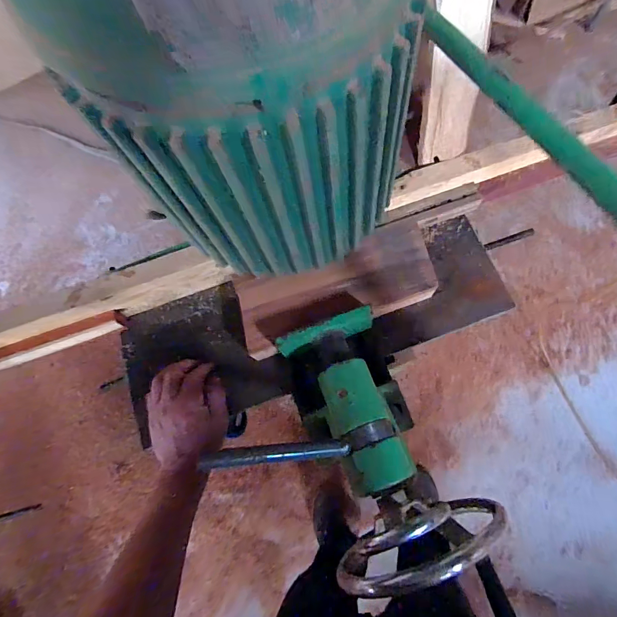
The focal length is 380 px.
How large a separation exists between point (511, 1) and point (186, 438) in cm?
221.9

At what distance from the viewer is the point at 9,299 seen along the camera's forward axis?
1.675 m

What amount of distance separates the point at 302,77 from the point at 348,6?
29 millimetres

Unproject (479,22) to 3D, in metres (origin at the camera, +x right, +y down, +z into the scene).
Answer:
(0.527, -0.881, 1.104)

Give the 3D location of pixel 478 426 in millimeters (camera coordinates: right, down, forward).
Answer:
(579, 398, 1279)

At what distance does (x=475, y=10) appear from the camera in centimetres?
107.2

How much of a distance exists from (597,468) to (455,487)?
0.473 m

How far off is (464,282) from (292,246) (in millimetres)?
346

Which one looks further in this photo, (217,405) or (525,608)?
(525,608)

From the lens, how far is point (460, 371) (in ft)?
4.327

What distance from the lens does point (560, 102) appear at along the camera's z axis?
159.2 centimetres

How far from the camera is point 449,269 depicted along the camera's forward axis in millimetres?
530

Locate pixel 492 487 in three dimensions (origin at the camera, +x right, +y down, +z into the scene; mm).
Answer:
(599, 579, 1231)

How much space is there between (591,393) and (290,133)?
1.512m

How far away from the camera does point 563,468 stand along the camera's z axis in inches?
48.20

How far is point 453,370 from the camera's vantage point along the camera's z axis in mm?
1318

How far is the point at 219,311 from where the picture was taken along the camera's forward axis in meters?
0.545

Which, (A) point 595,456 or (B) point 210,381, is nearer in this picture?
(B) point 210,381

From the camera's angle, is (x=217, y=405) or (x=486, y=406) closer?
(x=217, y=405)

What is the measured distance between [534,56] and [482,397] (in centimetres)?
171.0

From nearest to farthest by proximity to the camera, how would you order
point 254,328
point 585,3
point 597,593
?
point 254,328, point 597,593, point 585,3

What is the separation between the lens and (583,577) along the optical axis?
3.743ft

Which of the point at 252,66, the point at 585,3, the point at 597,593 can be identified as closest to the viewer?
the point at 252,66
